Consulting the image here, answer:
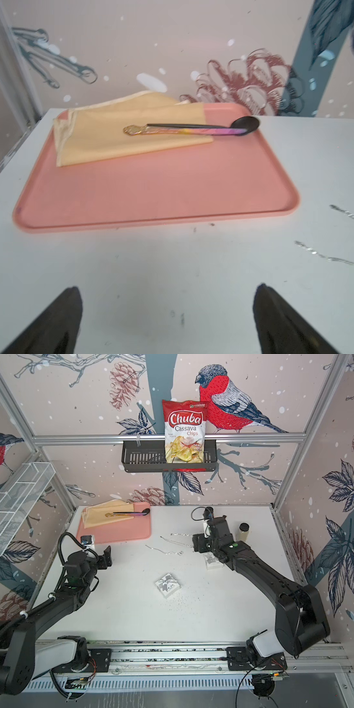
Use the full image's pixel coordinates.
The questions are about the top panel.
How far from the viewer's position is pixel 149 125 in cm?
40.5

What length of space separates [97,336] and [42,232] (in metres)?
0.13

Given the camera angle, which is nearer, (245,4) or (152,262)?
(152,262)

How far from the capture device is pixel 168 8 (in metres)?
0.37

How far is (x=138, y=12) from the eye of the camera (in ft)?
1.21

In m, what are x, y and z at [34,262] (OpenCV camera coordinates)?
(-0.161, 0.090, 0.239)

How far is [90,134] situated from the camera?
0.38 metres

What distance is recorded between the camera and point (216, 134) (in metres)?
0.40

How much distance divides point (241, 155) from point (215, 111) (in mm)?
130

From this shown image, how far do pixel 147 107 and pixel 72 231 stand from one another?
0.26 meters

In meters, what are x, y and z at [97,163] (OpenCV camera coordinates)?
(-0.128, -0.020, 0.342)

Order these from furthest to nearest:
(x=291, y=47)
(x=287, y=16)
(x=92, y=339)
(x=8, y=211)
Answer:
(x=291, y=47) → (x=287, y=16) → (x=8, y=211) → (x=92, y=339)

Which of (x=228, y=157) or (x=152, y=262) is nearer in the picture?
(x=152, y=262)

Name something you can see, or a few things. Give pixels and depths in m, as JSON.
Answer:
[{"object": "folded beige cloth", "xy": [126, 144], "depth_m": 0.365}, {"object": "spoon", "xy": [193, 129], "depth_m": 0.402}]

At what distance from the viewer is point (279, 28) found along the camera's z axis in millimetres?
398

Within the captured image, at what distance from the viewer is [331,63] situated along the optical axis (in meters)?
0.44

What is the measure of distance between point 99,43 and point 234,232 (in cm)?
38.7

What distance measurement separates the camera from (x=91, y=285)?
22.7cm
